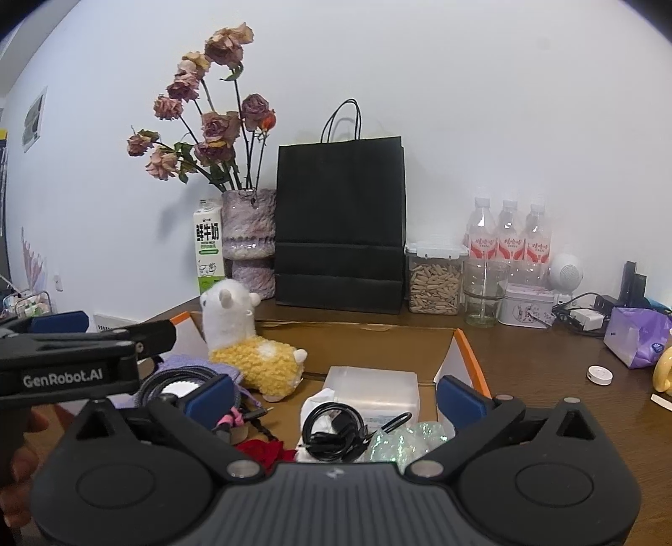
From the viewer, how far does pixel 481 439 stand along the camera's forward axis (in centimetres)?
6.6

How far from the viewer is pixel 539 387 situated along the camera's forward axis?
309 millimetres

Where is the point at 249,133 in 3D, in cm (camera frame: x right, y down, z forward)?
(-18.3, -35.5, 56.8)

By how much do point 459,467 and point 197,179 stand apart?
0.889 meters

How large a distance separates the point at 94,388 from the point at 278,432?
20.0 cm

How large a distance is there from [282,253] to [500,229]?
0.447 meters

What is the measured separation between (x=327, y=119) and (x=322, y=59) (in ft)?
0.545

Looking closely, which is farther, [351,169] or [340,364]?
[351,169]

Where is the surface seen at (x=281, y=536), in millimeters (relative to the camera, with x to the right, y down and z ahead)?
(-9, 36, 38)

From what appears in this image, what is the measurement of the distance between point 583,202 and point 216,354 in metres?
0.754

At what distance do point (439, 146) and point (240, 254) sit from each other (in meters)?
0.479

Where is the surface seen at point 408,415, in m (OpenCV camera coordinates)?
(0.051, 0.080, 0.208)

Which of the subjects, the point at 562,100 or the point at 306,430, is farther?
the point at 562,100

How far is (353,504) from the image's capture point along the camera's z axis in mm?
46

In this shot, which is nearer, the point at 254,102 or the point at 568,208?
the point at 254,102

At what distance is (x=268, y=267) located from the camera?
0.669 m

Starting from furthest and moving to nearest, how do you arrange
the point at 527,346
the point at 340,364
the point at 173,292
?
the point at 173,292 → the point at 527,346 → the point at 340,364

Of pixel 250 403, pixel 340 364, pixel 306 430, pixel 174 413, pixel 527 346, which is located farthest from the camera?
pixel 527 346

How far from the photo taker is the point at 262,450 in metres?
0.199

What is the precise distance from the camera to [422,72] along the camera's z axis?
52.6cm

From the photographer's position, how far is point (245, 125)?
1.661 feet

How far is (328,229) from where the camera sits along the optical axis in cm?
58.2

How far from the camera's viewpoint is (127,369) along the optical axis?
0.344 ft
